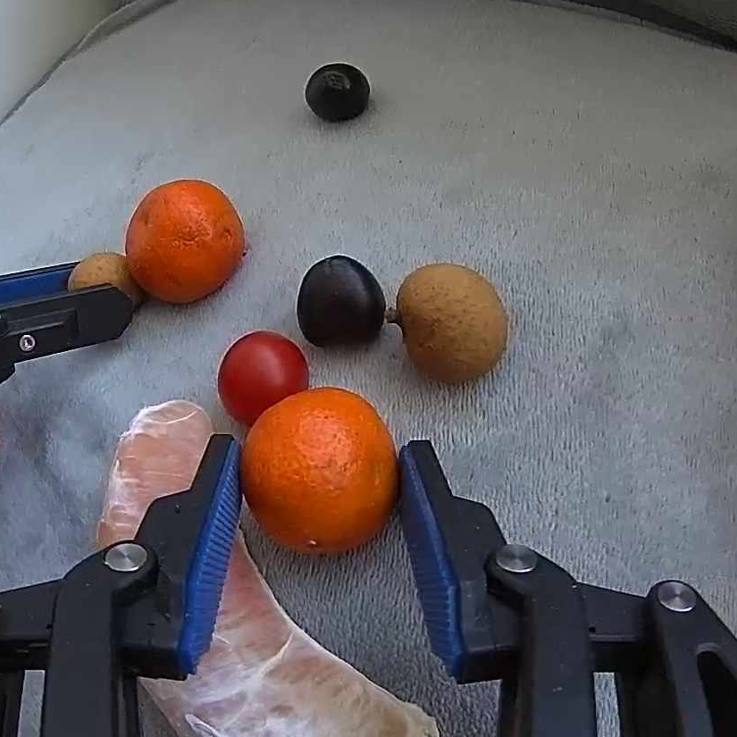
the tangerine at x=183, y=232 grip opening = 0.040m
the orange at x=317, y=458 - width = 0.033m
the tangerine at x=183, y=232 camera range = 0.164m
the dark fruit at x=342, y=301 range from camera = 0.144m
